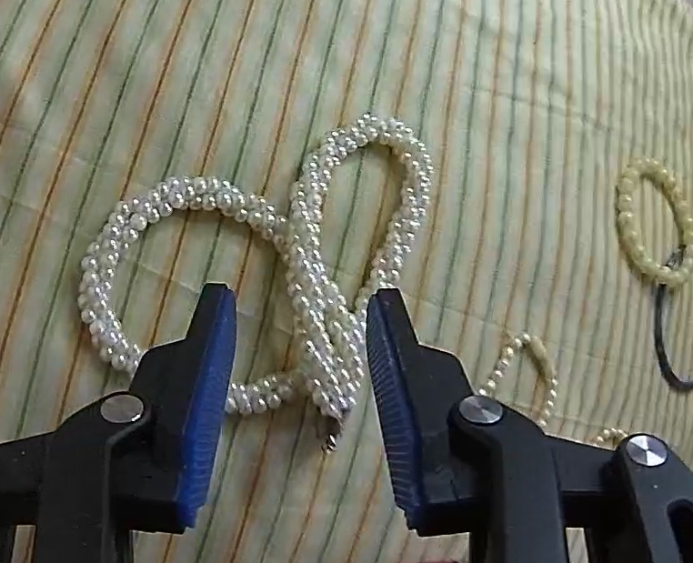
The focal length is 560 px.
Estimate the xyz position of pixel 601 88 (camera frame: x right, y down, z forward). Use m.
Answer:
(0.114, -0.079, 0.217)

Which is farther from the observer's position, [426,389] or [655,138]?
[655,138]

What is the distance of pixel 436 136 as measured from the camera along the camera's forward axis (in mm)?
179

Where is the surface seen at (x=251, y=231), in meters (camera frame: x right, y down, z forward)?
(-0.026, -0.013, 0.151)

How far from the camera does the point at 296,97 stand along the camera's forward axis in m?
0.16

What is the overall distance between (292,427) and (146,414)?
3.13 inches

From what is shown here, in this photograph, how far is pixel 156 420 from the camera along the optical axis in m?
0.08

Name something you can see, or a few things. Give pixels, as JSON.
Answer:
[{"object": "thick white pearl rope", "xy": [316, 306]}]

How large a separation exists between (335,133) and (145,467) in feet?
0.37

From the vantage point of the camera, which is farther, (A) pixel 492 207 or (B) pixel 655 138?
(B) pixel 655 138

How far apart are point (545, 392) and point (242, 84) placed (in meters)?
0.15

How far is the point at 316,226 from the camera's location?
0.15 meters

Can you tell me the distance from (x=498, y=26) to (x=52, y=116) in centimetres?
16.2

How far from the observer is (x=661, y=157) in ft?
0.78

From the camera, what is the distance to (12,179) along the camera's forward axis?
12.2cm

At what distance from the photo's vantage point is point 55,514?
60 mm

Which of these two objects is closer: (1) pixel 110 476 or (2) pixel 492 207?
(1) pixel 110 476

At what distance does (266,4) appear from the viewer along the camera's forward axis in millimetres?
154
